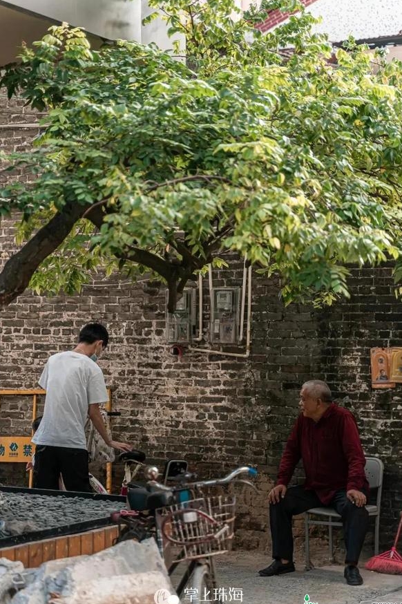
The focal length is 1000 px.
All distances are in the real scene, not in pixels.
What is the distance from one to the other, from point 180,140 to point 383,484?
4149mm

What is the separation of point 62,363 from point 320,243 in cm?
355

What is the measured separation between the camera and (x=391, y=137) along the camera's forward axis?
6.47 meters

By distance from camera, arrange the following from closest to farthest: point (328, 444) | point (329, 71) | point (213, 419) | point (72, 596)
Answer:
point (72, 596)
point (329, 71)
point (328, 444)
point (213, 419)

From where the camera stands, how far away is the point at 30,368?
10.7 meters

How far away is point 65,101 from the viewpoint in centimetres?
607

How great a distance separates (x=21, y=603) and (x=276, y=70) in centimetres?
357

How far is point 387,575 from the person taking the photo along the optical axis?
801cm

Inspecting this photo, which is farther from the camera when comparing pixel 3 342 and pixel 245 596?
pixel 3 342

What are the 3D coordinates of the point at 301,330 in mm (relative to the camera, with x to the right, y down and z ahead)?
(911, 260, 9079)

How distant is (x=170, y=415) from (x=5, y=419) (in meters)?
2.04

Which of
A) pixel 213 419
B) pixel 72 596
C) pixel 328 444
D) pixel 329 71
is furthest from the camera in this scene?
pixel 213 419

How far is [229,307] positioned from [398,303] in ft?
5.41

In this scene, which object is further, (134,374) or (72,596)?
(134,374)

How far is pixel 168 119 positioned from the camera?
18.1 ft

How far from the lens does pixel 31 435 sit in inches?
417

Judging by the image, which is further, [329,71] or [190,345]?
[190,345]

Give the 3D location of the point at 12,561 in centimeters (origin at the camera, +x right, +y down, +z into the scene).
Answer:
(-104, 144, 554)

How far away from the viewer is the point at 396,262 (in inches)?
310

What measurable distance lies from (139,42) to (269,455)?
12.9 feet

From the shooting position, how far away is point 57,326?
10.5 metres

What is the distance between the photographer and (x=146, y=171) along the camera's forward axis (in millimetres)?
5578

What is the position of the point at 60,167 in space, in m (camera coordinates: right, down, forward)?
(-0.82, -0.78, 5.82)
